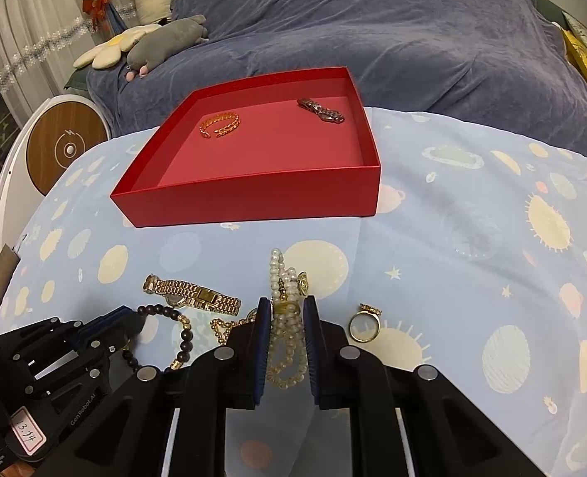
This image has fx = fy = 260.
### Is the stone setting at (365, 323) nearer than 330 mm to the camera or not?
yes

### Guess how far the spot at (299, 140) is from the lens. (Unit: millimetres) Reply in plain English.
The spot at (299, 140) sits 276 mm from the camera.

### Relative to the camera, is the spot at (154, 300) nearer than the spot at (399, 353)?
no

